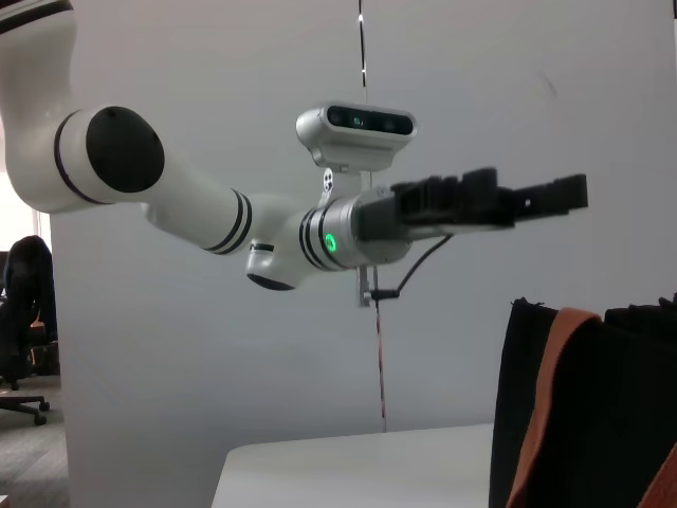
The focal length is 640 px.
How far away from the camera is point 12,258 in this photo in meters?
2.854

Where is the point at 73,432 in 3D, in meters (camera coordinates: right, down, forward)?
(-0.340, 0.221, 0.807)

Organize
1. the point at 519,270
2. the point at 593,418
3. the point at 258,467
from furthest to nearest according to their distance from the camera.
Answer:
the point at 519,270, the point at 258,467, the point at 593,418

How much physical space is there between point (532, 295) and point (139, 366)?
52.0 cm

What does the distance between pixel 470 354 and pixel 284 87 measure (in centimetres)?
42.5

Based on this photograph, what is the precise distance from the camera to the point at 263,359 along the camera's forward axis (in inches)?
32.57

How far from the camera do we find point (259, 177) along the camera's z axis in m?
0.823

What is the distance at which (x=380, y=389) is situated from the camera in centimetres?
84.3

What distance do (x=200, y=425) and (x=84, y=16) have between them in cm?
53.1

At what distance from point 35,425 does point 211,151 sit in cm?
252.7

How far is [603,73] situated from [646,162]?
0.439 feet

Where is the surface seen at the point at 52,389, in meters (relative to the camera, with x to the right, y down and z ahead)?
(-1.533, 0.703, 3.380)

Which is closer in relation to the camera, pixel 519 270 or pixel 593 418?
pixel 593 418

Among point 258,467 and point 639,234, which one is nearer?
point 258,467

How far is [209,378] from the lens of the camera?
2.695ft

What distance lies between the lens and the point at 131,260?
0.811 meters

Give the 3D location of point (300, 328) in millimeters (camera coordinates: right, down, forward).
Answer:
(-58, 95, 831)

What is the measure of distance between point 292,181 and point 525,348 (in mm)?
590

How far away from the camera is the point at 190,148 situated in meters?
0.814

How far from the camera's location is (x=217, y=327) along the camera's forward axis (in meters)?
0.821

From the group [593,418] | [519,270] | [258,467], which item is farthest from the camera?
[519,270]

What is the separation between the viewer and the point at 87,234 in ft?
2.642

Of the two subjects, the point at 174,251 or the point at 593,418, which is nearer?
the point at 593,418
